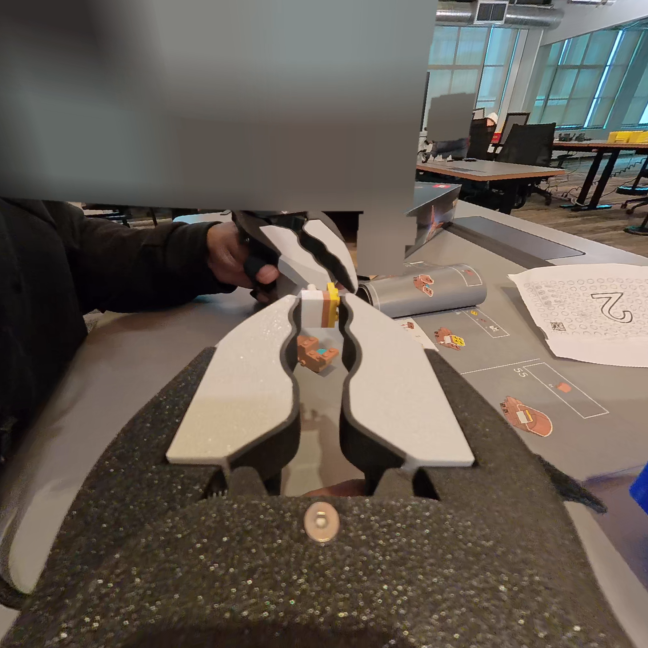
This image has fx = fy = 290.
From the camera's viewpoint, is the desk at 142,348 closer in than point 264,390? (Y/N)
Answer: N
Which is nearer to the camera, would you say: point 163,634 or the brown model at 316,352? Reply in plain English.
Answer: Should be point 163,634.
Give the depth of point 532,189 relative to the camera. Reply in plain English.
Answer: It's about 430.2 cm away.
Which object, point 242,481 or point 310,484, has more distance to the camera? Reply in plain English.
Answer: Point 310,484 sits farther back.
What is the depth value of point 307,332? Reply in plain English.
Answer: 30.8 cm or so.
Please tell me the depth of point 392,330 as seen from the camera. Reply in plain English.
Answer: It's 10.4 cm away.
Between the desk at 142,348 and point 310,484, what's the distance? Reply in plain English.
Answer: Close to 22.1 cm.
